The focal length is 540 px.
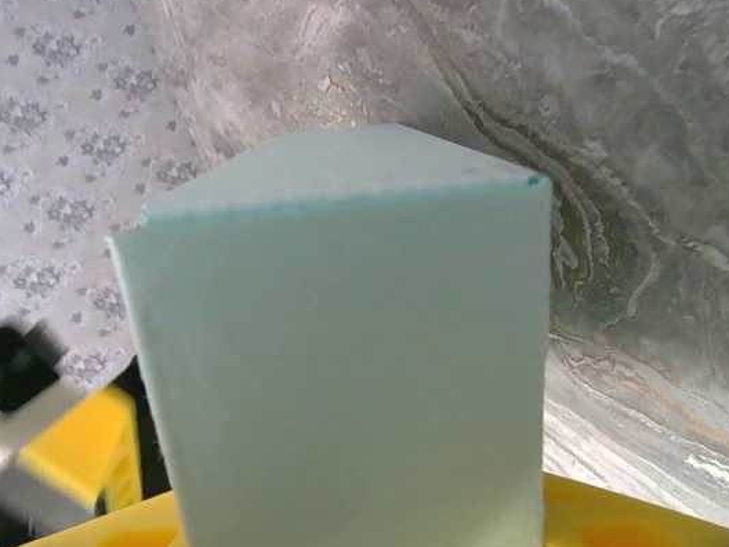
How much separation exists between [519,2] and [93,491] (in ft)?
0.687

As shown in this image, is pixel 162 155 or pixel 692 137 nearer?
pixel 692 137

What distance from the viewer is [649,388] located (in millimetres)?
133

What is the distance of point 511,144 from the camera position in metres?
0.142

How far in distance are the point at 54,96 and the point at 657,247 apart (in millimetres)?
684

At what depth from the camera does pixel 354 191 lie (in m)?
0.053

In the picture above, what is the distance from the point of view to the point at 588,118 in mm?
116

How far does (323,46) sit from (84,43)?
539mm

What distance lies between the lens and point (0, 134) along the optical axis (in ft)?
1.985

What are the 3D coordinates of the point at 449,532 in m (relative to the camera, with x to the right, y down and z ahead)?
(0.010, 0.030, 0.062)

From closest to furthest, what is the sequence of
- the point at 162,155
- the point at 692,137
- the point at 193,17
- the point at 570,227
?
the point at 692,137
the point at 570,227
the point at 193,17
the point at 162,155

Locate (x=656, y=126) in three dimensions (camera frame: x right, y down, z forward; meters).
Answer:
(0.056, -0.028, 0.103)

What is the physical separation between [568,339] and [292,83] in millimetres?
186

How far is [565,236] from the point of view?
0.138 m

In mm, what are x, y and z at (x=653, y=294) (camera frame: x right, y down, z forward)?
(65, 5, 120)

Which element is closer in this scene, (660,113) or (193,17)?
(660,113)

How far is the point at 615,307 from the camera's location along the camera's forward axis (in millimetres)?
132

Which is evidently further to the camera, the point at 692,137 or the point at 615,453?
the point at 615,453

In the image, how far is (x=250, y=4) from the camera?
27.5 centimetres

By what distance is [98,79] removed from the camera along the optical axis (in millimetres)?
635

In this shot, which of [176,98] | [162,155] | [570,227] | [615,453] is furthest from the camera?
[162,155]

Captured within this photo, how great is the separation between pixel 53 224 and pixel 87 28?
0.229m
